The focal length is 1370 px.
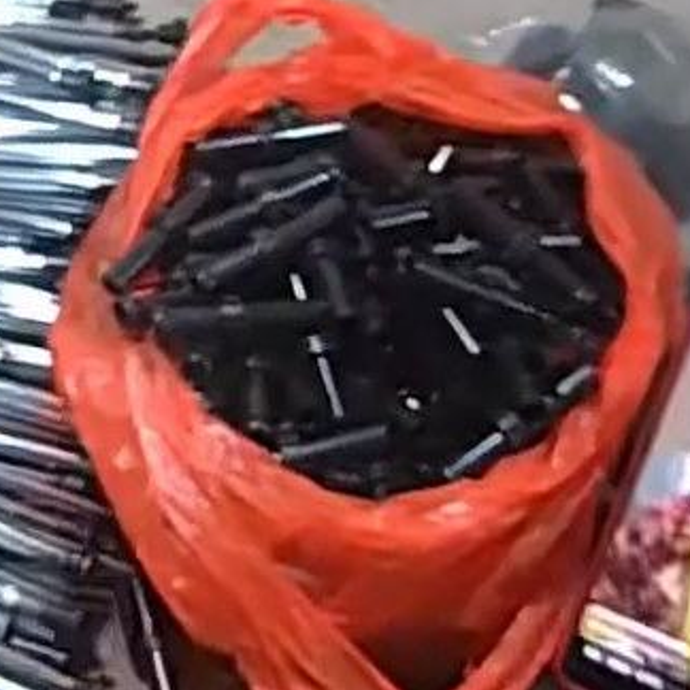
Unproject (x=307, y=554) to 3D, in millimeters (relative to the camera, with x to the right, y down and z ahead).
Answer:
(-16, 81, 546)

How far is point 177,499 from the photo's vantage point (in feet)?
1.816

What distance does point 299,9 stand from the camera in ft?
2.108

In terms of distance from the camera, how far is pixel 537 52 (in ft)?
2.558

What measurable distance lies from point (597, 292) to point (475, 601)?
0.139 m

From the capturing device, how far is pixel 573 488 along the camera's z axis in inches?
21.79

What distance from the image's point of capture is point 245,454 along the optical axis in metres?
0.556

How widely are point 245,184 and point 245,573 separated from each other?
171mm

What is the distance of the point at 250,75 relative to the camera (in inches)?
25.96

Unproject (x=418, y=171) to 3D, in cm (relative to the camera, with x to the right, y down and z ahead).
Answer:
(3.1, -7.6, 59.9)

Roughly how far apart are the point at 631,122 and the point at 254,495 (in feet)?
1.066

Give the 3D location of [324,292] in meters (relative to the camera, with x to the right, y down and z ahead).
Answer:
(-0.009, -0.023, 0.590)

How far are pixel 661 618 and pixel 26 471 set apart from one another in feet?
0.947

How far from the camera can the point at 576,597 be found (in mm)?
562

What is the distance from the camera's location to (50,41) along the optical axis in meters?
0.773

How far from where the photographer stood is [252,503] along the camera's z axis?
548mm
